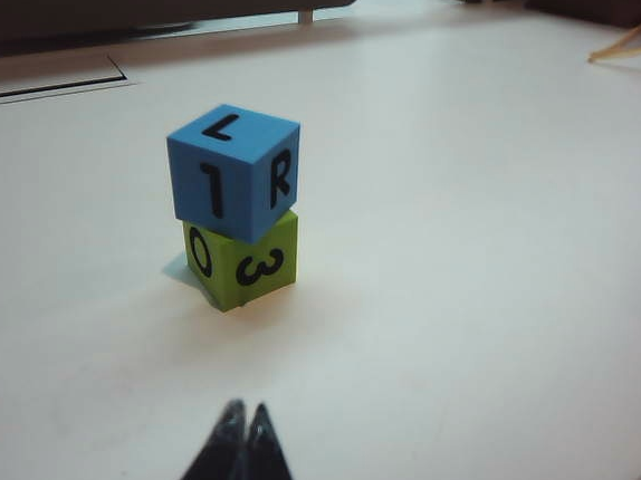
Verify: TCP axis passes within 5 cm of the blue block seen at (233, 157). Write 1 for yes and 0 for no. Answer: 1
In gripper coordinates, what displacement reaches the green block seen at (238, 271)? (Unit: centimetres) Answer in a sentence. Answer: Move 2.6 cm to the left, 8.2 cm down and 16.7 cm forward.
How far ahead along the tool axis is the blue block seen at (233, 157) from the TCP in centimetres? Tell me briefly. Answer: Around 15.7 cm to go.
